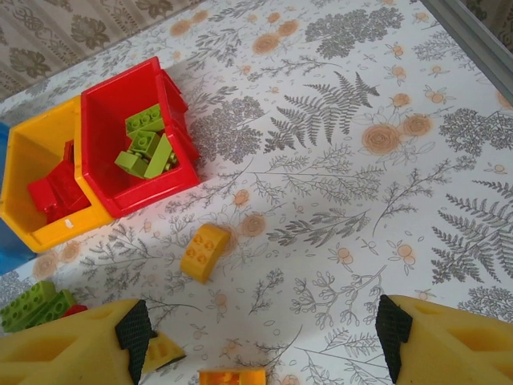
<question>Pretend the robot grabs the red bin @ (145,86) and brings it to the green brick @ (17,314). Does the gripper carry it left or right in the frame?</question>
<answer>Left.</answer>
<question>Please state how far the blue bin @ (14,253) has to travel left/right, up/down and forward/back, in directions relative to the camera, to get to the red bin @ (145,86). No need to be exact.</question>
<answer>Right by 15 cm, up by 22 cm, forward by 4 cm.</answer>
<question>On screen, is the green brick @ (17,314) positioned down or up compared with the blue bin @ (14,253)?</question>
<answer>Down.</answer>
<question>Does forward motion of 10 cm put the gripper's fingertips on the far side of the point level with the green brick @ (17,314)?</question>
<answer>No.</answer>
